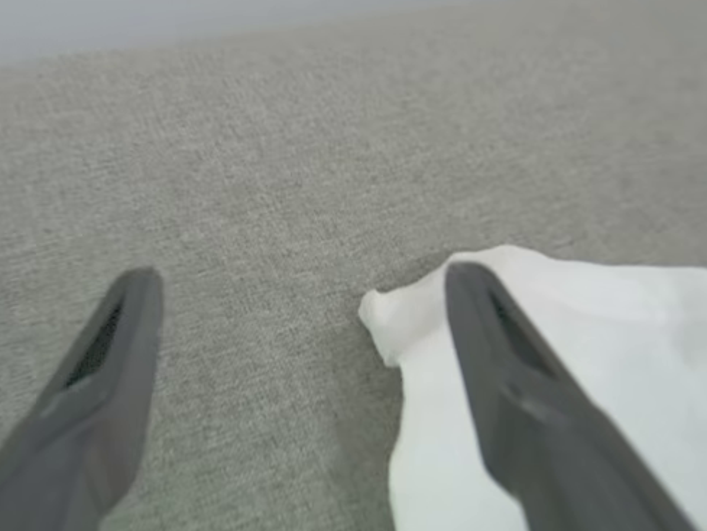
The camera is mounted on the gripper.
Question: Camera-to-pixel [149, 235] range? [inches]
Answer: About 9.8 inches.

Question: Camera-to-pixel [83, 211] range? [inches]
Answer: Somewhere near 9.8 inches.

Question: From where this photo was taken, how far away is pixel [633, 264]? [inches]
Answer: Around 11.0 inches.

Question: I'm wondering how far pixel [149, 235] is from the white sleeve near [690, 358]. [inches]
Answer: Straight line: 7.4 inches.

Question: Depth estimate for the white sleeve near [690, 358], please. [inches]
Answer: About 9.8 inches from the camera.

